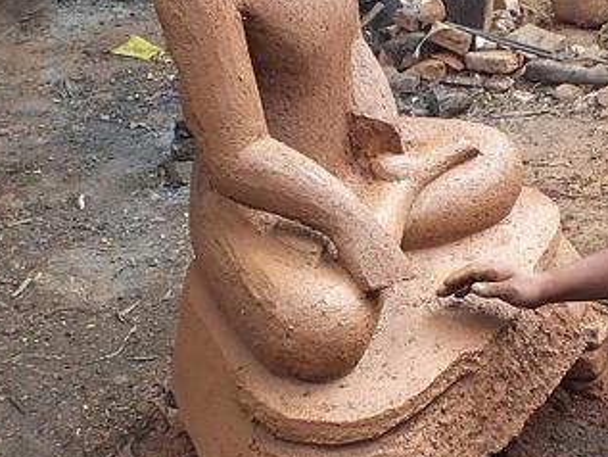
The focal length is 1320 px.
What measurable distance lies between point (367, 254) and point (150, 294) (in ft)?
5.13

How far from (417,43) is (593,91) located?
0.80 metres

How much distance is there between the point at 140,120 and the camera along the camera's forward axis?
17.2 ft

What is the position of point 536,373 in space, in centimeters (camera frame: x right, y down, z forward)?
(52, 32, 293)

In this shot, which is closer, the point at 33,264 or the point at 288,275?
the point at 288,275

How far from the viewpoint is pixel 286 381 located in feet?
8.73

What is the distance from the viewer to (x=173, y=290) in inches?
160

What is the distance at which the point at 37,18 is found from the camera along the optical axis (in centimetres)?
638

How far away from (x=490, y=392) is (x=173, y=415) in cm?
93

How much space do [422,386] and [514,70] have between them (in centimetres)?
287

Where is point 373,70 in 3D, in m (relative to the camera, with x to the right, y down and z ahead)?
(0.16, -0.38, 3.12)

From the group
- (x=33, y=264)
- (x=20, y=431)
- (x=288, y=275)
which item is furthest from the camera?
(x=33, y=264)

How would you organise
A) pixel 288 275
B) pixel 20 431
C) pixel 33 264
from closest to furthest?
pixel 288 275 < pixel 20 431 < pixel 33 264

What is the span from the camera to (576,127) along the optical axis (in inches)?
189

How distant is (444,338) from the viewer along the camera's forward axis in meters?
2.74

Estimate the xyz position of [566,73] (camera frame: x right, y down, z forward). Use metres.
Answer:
(1.04, -0.61, 5.14)

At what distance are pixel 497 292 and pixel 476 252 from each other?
1.00 feet

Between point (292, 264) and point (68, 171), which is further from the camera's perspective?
point (68, 171)

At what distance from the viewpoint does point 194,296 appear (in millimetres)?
3043

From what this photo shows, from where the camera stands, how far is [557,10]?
581 centimetres

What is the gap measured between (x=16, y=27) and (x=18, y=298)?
251 centimetres

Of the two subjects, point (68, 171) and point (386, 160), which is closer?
point (386, 160)

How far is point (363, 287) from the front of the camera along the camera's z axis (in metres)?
2.61
